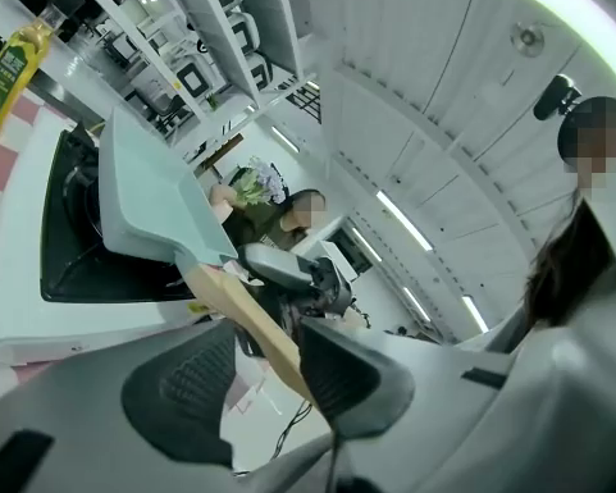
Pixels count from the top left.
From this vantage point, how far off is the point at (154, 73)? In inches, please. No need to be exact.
82 in
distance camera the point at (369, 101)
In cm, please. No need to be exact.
222 cm
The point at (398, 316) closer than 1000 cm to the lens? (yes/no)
yes
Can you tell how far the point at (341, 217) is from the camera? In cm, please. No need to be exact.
524 cm
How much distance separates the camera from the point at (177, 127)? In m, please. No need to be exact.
1.28 m
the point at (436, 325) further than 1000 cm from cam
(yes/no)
no
